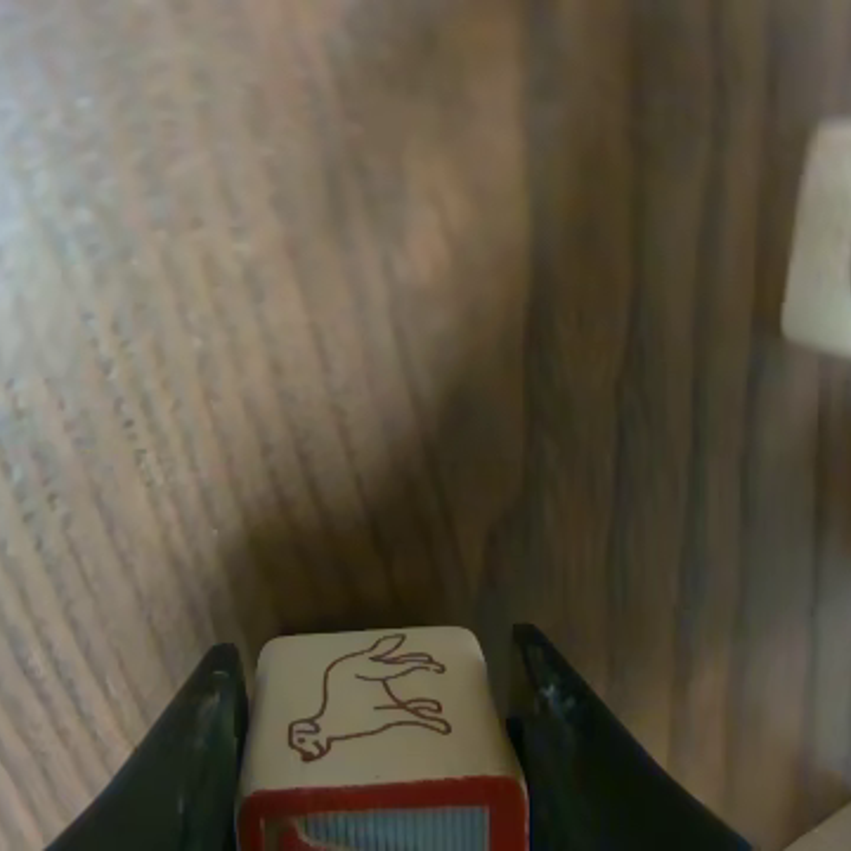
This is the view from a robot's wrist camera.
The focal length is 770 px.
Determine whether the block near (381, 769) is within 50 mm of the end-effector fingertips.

yes

